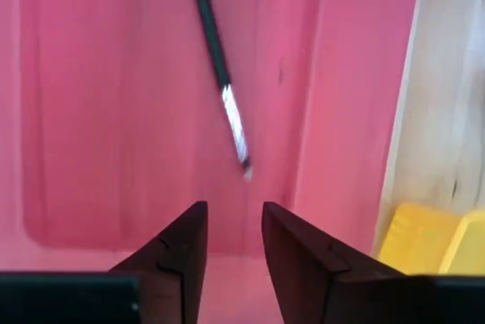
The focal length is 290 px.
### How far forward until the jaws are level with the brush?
Approximately 3.2 inches.

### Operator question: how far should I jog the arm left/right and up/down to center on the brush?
0.1 inches to the left and 1.9 inches up, roughly.

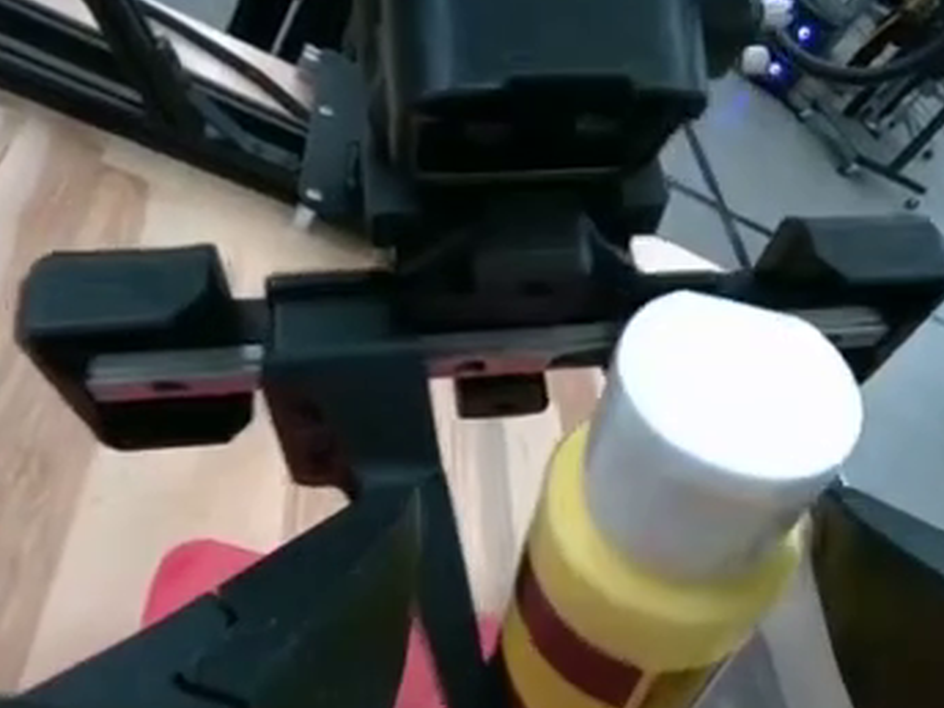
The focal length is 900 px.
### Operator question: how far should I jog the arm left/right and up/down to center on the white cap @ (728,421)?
0.4 inches to the right and 0.8 inches up, roughly.

